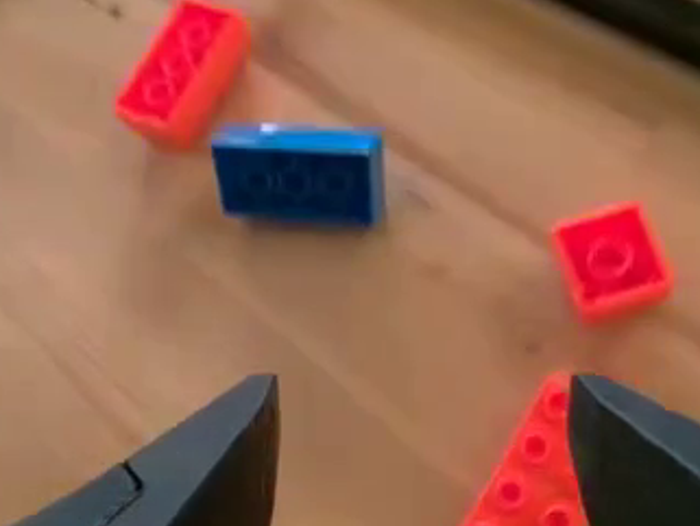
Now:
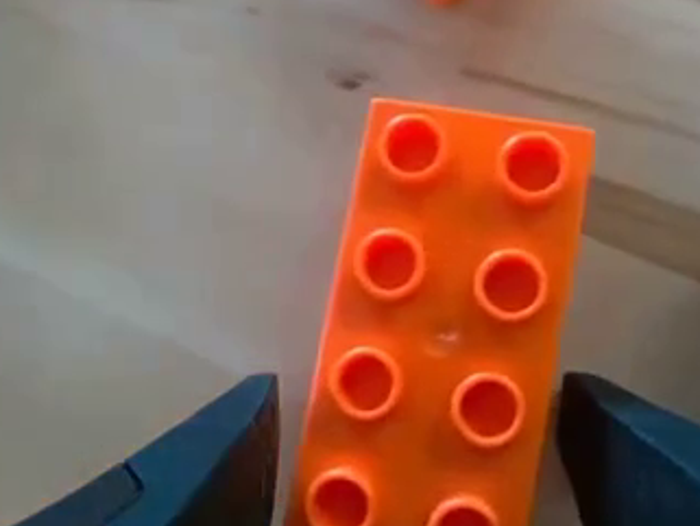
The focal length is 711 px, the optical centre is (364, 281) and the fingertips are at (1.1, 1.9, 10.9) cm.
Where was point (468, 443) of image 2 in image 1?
out of view
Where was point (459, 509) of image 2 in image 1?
out of view
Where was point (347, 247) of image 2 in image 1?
[519, 435]
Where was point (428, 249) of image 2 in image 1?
[551, 447]
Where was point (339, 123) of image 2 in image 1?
[522, 370]
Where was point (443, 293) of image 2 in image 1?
[552, 468]
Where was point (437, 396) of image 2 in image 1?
[537, 509]
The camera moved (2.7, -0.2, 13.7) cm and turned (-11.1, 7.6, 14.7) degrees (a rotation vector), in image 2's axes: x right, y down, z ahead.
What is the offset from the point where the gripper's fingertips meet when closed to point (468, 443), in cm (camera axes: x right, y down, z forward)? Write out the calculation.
Match in image 1: out of view, so can't triangulate
Estimated depth ≈ 9.0 cm
Right of the camera = (x - centre x) · depth / focal length = (468 - 364) · 9.0 / 711 = 1.3 cm
Down from the camera = (y - centre y) · depth / focal length = (443 - 281) · 9.0 / 711 = 2.1 cm
Offset = (right, down, depth) - fingertips = (1.3, 2.1, 9.0) - (1.1, 1.9, 10.9) = (0.2, 0.2, -1.9) cm
Would closing now pinch that exact spot? yes
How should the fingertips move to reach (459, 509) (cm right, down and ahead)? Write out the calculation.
Match in image 1: out of view, so can't triangulate
Estimated depth ≈ 8.9 cm
Right of the camera = (x - centre x) · depth / focal length = (459 - 364) · 8.9 / 711 = 1.2 cm
Down from the camera = (y - centre y) · depth / focal length = (509 - 281) · 8.9 / 711 = 2.9 cm
Offset = (right, down, depth) - fingertips = (1.2, 2.9, 8.9) - (1.1, 1.9, 10.9) = (0.1, 1.0, -2.0) cm
Would closing now pinch that exact spot? yes
